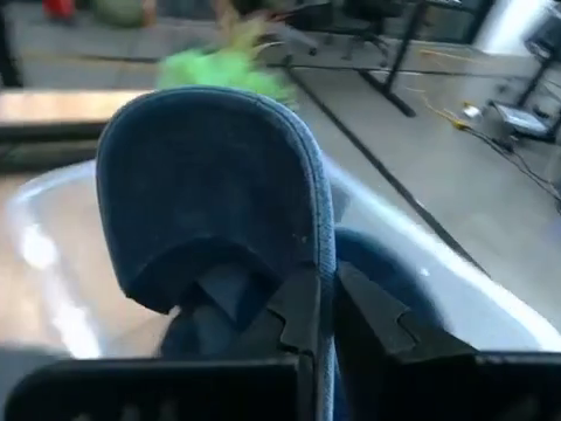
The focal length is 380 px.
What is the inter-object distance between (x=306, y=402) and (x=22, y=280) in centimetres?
35.6

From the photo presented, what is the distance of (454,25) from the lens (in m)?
4.348

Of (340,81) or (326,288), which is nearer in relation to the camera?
(326,288)

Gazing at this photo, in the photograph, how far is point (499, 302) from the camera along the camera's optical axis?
0.203 metres

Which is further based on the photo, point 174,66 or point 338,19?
point 338,19

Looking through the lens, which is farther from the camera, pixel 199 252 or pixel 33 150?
pixel 33 150

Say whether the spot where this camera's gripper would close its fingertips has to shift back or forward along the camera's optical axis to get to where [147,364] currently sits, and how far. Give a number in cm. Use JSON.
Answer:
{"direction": "back", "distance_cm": 7.4}

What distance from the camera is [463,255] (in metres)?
1.787

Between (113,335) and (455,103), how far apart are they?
3.491 meters

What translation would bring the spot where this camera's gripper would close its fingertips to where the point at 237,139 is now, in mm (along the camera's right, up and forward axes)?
(-31, 47, 42)

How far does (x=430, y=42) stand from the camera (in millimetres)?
4424

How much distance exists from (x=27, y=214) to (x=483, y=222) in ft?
7.023

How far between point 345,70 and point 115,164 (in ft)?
11.258

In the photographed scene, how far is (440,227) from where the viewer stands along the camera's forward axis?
1914 mm

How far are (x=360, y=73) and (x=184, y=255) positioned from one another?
3460mm

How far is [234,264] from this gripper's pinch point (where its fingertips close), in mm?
81

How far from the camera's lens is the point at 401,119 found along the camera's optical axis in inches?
109.68

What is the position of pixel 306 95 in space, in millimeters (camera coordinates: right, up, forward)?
(195, 840, 2745)

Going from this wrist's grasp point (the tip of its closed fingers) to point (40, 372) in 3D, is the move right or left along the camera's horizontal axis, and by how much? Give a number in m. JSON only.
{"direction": "left", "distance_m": 0.036}

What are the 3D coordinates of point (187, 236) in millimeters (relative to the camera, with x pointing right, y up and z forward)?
(-44, -12, 181)

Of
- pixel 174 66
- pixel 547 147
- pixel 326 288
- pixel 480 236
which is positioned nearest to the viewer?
pixel 326 288

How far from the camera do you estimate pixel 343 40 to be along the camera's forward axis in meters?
3.886

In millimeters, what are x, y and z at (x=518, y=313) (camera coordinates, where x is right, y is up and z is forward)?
(129, -56, 198)

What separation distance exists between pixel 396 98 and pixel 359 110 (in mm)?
447

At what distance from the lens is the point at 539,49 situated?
3354mm

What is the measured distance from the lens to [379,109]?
284.4 centimetres

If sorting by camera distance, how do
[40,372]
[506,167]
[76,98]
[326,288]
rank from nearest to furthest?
[40,372], [326,288], [76,98], [506,167]
